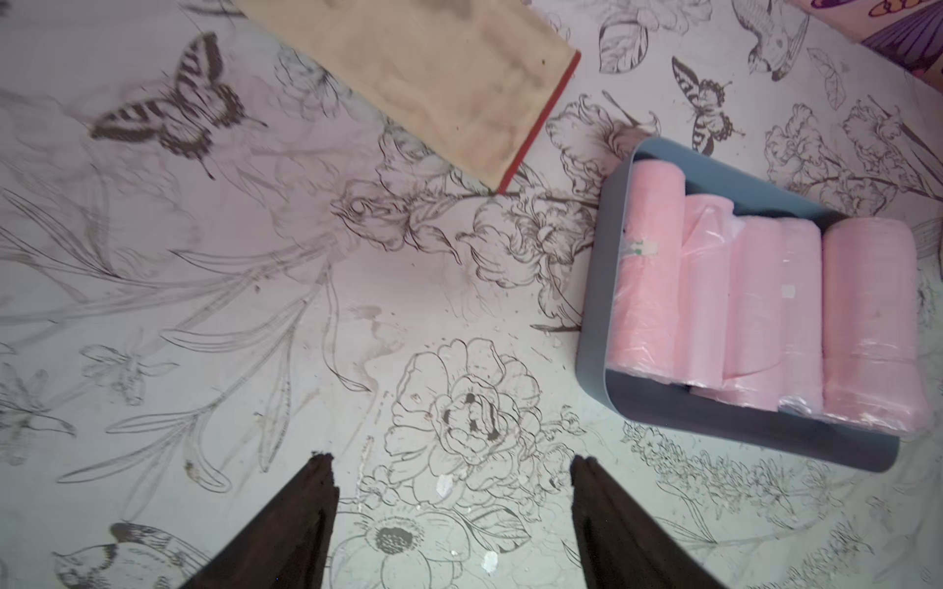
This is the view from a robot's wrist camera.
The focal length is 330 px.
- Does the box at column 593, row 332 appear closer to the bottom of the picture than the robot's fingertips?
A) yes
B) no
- B
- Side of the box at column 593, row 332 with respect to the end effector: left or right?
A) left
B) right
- B
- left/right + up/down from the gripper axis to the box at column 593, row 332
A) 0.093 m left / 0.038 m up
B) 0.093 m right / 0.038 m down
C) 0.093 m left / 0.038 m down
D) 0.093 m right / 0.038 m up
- B
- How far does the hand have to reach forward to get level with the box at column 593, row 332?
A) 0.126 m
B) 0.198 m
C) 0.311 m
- A
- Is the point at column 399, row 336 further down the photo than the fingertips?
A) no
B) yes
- A
